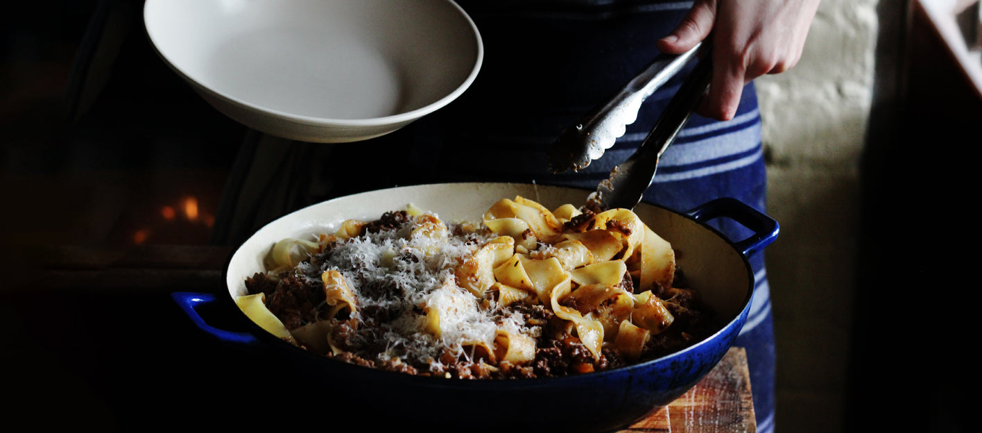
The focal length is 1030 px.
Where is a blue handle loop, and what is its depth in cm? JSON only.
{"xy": [745, 219], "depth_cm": 65.7}
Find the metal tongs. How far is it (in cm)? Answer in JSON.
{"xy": [625, 114], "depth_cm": 61.9}
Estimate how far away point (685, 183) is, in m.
0.85
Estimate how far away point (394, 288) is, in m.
0.58
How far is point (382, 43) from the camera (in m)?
0.65
